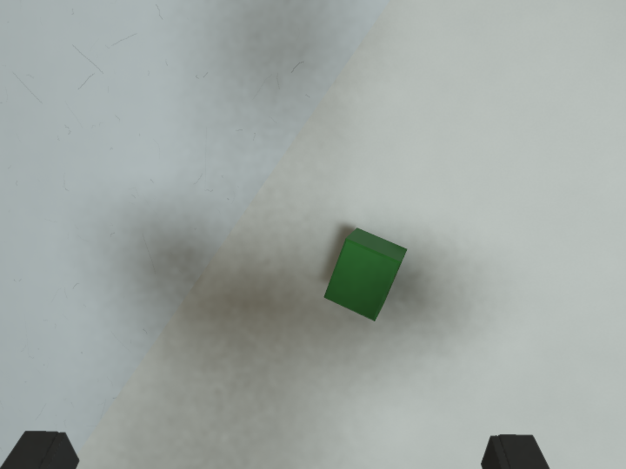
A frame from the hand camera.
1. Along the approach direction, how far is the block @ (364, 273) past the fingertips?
About 10.5 centimeters
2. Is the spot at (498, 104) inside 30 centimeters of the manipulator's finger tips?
Yes
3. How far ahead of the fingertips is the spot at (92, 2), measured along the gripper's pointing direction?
About 21.9 centimeters
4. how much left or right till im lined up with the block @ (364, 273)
3.1 centimeters right
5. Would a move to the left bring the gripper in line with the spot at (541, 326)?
No
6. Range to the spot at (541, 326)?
About 21.6 centimeters
